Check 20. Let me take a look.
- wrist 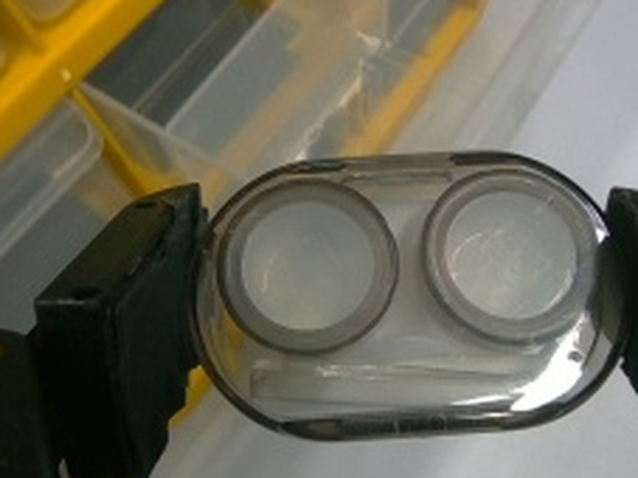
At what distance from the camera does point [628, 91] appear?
38.0 centimetres.
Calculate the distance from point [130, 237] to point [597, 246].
6.1 centimetres.
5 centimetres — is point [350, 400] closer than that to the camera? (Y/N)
N.
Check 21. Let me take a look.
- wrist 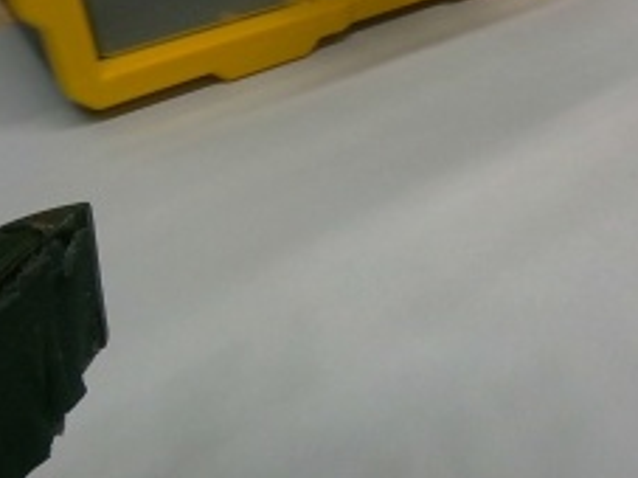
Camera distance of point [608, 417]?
18.5 centimetres.
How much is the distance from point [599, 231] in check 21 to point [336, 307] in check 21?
11.3 centimetres.
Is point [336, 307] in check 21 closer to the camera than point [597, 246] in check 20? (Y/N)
N.
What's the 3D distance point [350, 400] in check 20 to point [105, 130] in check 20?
12.5 centimetres.
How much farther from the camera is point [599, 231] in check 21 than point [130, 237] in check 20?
15.9 centimetres.
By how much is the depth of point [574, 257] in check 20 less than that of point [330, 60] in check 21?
25.8 centimetres.
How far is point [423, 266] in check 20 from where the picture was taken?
7.8 centimetres.
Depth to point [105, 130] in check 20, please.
17.1 centimetres.
